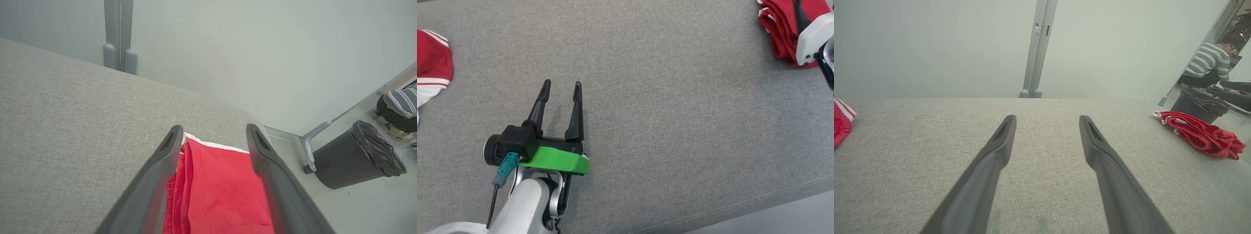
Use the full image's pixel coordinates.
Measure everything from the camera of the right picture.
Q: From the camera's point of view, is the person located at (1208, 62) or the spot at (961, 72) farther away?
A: The person located at (1208, 62)
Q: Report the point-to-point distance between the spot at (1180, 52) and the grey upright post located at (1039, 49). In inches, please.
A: 34.5 in
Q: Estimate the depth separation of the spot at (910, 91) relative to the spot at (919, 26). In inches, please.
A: 3.3 in
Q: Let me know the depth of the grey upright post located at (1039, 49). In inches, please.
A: 24.1 in
